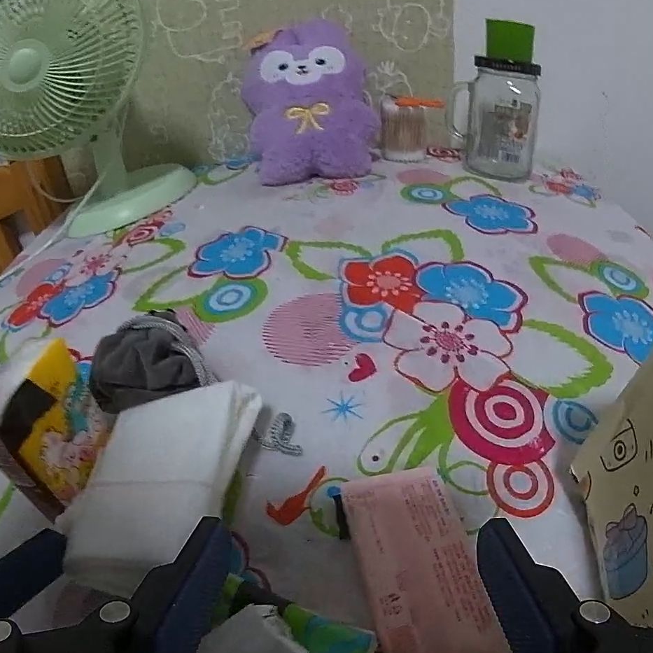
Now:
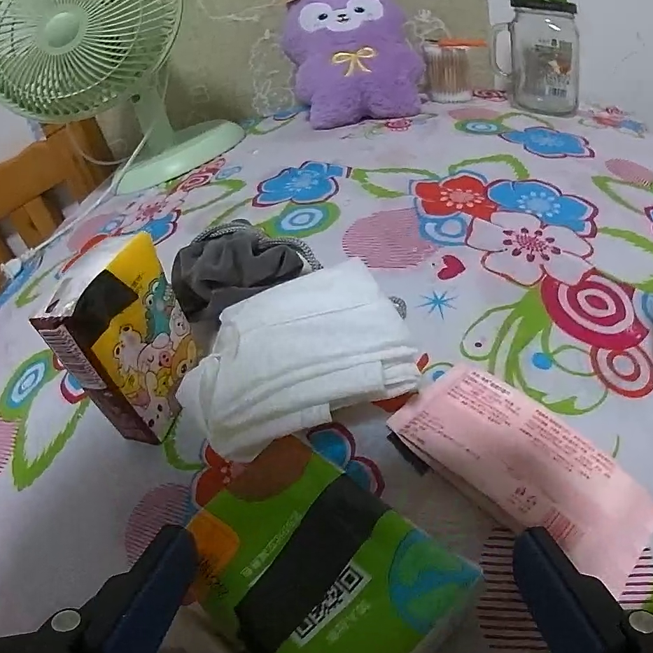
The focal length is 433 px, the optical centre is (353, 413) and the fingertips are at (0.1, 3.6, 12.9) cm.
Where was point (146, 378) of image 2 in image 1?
[70, 473]
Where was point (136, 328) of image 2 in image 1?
[58, 429]
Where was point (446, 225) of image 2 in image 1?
[367, 316]
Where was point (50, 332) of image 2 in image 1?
out of view
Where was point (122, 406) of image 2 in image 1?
[50, 502]
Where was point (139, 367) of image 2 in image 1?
[63, 464]
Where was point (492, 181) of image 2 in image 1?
[423, 263]
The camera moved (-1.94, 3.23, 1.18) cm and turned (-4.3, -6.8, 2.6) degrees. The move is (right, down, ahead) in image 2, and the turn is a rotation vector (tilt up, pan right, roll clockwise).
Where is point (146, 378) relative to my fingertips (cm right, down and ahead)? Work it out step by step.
In image 1: (70, 473)
Lens distortion: too large to triangulate
Depth by eye ≈ 15.3 cm
Right of the camera ≈ -8.0 cm
Down from the camera ≈ -1.4 cm
From the fingertips = (right, down, depth) - fingertips = (-8.0, -1.4, 15.3) - (0.1, 3.6, 12.9) = (-8.1, -5.0, 2.4) cm
Would closing now pinch that exact spot? no
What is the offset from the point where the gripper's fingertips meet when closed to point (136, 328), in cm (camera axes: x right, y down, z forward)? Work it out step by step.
In image 1: (58, 429)
Lens distortion: too large to triangulate
Depth by eye ≈ 14.2 cm
Right of the camera ≈ -8.0 cm
Down from the camera ≈ -3.1 cm
From the fingertips = (right, down, depth) - fingertips = (-8.0, -3.1, 14.2) - (0.1, 3.6, 12.9) = (-8.1, -6.7, 1.3) cm
Would closing now pinch that exact spot? no
